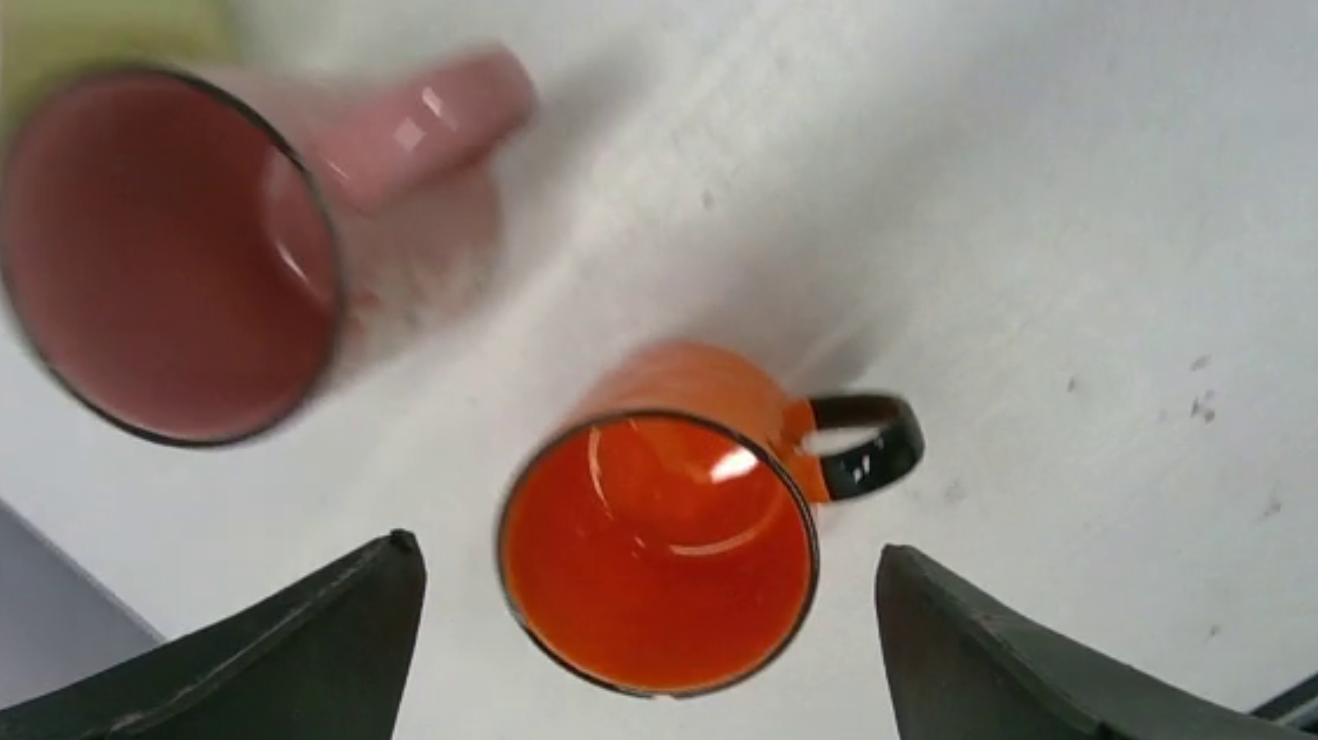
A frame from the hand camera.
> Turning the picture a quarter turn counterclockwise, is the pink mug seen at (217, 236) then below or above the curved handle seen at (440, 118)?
Below
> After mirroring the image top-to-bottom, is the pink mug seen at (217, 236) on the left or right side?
Left
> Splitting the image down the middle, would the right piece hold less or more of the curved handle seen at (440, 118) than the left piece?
Less
